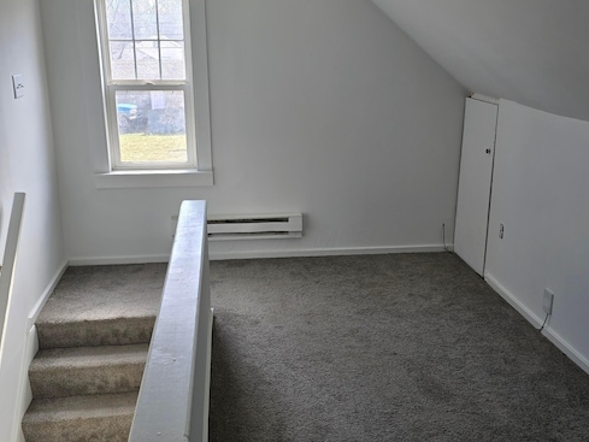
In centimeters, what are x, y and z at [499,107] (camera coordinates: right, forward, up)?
(123, 382, 68)

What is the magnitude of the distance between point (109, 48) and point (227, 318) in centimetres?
195

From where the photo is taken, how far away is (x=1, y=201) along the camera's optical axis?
3.11 metres

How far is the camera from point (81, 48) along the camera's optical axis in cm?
404

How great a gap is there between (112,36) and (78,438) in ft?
8.18

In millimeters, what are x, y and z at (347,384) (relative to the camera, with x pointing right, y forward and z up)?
(244, 2883, -755)

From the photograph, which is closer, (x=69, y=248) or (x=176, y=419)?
(x=176, y=419)

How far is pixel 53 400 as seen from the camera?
3349 millimetres

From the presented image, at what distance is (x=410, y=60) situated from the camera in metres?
4.28

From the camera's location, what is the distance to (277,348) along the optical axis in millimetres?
3228

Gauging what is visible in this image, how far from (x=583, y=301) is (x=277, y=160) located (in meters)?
2.20

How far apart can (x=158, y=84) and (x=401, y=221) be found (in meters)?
1.95

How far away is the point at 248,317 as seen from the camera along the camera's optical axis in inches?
142

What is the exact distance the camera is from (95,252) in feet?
14.4

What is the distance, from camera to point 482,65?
3357 mm

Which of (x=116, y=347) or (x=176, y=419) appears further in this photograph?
(x=116, y=347)

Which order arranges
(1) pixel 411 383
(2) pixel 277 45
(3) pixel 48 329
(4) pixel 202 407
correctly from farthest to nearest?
(2) pixel 277 45, (3) pixel 48 329, (1) pixel 411 383, (4) pixel 202 407

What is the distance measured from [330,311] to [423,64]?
1.83 m

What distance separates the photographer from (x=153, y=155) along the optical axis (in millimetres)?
4378

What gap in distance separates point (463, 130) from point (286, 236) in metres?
1.45

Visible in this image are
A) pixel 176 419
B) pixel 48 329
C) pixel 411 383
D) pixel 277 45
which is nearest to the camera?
pixel 176 419

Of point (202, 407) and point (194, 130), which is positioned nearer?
point (202, 407)

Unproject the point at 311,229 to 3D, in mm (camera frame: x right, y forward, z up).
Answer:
(122, 4543, -62)
